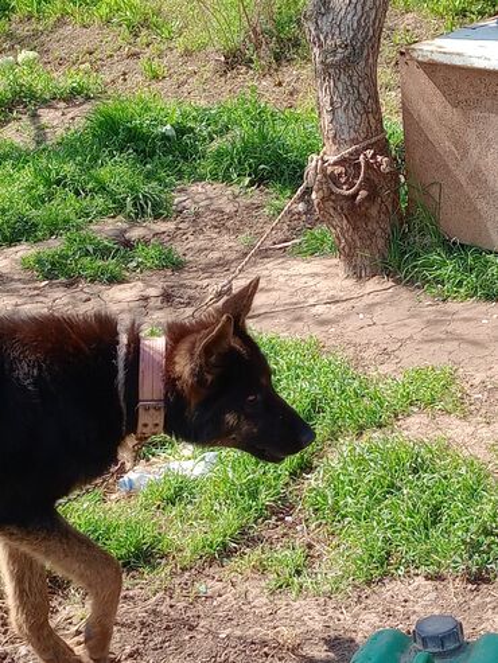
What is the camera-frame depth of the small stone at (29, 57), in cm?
1244.5
